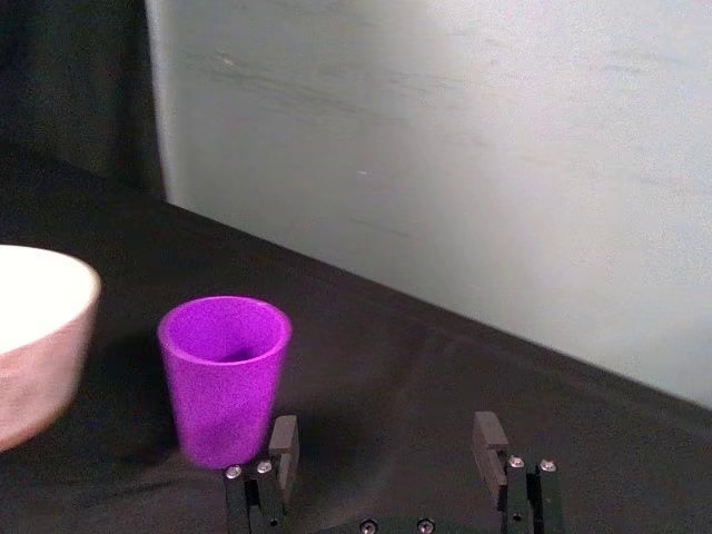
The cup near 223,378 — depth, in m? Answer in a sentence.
The cup near 223,378 sits 0.210 m from the camera.
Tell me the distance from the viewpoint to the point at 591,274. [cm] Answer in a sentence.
Seen from the camera, the point at 591,274 lies at a depth of 67.3 cm.
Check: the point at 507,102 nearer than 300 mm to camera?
No
